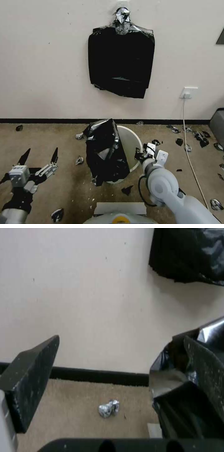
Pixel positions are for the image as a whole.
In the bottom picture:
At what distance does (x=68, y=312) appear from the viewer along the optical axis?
24.56 inches

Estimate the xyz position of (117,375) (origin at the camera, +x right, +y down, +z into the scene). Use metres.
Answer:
(0.027, 0.125, 0.722)

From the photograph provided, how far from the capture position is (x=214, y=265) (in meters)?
0.448

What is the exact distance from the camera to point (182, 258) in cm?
48.2

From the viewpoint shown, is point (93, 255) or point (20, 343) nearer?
point (93, 255)

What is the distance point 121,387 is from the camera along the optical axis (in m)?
0.728

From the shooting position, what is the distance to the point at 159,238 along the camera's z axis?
0.496m

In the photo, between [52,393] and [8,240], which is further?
[52,393]

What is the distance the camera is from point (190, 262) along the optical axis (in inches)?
18.73

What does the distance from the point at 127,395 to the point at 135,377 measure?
7.5 centimetres

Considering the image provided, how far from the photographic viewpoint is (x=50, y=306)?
615mm

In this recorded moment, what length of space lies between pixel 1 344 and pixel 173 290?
0.765 m

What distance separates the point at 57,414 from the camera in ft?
1.971

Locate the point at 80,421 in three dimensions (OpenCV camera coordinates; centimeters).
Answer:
(-12.2, 24.0, 58.7)

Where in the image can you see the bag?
(172, 405)

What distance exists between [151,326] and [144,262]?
0.197m

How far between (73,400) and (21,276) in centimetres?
42.5
